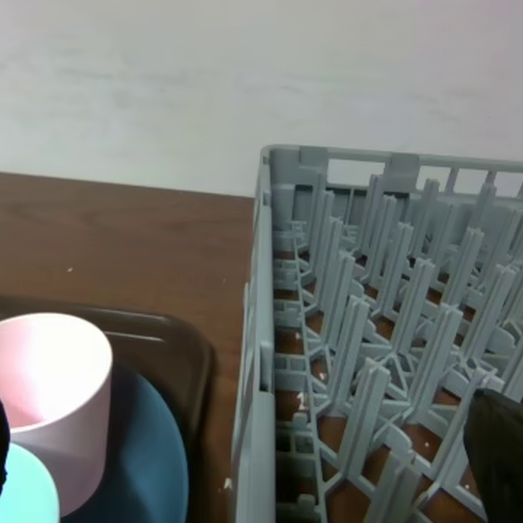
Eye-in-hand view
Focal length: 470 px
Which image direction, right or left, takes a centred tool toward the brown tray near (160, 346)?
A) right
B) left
B
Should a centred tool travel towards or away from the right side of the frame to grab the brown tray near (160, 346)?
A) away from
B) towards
A
